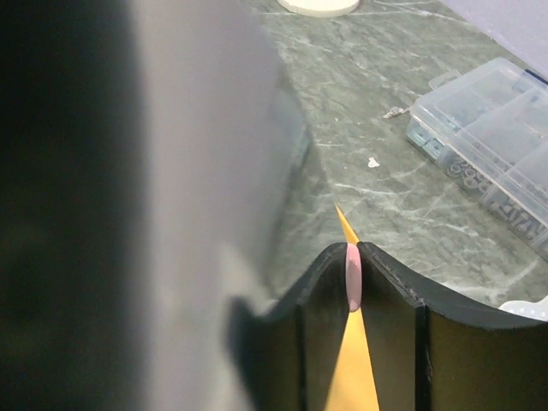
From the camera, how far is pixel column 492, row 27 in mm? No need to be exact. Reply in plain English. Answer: Along the camera's viewing axis, pixel column 492, row 27 is 469 mm out.
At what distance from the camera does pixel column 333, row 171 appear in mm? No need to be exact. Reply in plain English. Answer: Along the camera's viewing axis, pixel column 333, row 171 is 337 mm out.
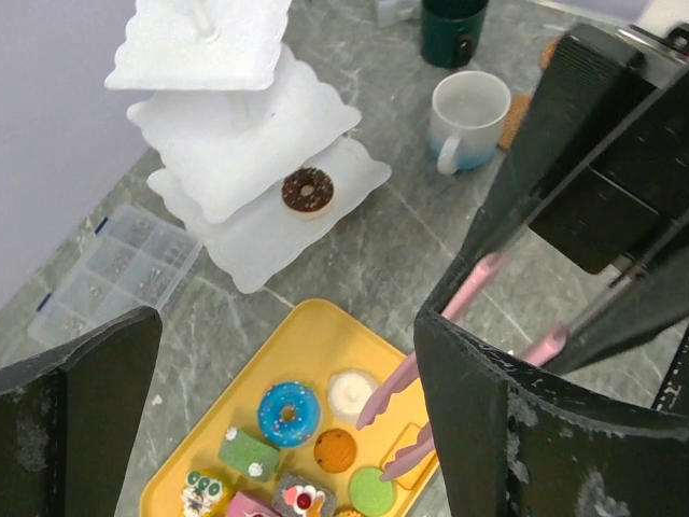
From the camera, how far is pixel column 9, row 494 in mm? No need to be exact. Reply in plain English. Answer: Along the camera's viewing axis, pixel column 9, row 494 is 69 mm out.
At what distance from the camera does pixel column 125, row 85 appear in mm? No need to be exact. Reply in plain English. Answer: Along the camera's viewing axis, pixel column 125, row 85 is 370 mm out.
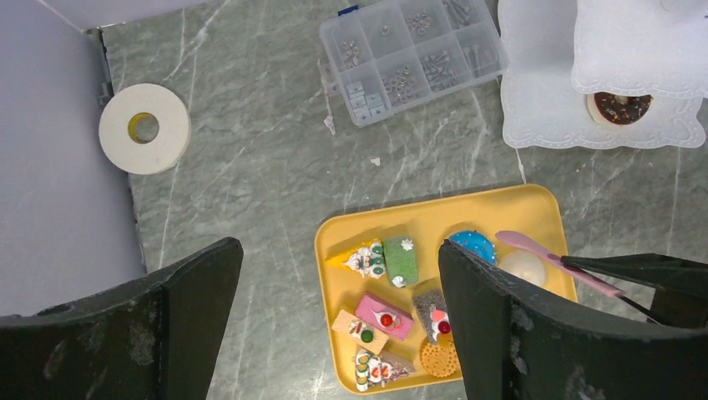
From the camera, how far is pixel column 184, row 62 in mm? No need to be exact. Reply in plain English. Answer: Along the camera's viewing axis, pixel column 184, row 62 is 486 mm out.
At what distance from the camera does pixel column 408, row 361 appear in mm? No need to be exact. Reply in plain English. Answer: Along the camera's viewing axis, pixel column 408, row 361 is 446 mm out.
